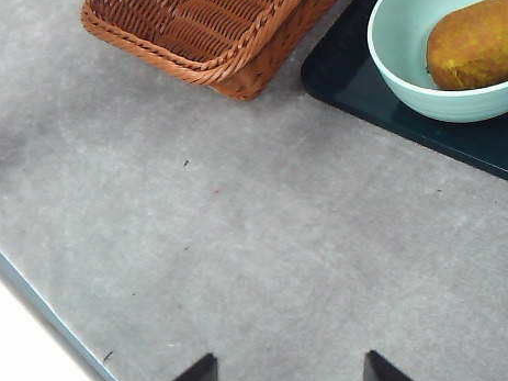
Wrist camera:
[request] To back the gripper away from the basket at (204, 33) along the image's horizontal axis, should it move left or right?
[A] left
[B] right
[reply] B
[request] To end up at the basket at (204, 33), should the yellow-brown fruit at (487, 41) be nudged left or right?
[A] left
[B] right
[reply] A
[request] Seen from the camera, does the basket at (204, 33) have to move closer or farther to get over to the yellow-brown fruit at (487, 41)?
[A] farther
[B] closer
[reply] B
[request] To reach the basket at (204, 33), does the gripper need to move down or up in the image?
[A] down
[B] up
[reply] B
